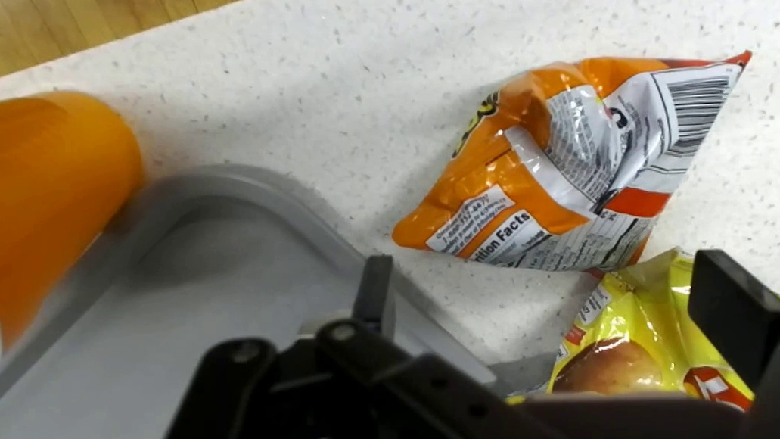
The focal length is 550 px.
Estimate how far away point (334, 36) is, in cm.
23.1
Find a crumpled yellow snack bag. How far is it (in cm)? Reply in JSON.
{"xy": [660, 325], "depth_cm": 24.7}
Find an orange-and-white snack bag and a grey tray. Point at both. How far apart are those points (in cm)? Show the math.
Orange-and-white snack bag: pixel (555, 165), depth ≈ 21.2 cm
Grey tray: pixel (237, 263), depth ≈ 27.6 cm
Difference in the image plane ≈ 15.2 cm
Depth difference = 27.6 - 21.2 = 6.4 cm
Total distance = sqrt(difference in the image plane^2 + depth difference^2) = sqrt(15.2^2 + 6.4^2) = 16.5 cm
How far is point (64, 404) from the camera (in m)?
0.317
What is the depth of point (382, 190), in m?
0.261
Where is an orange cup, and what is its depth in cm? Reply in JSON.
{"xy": [41, 197], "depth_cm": 18.1}
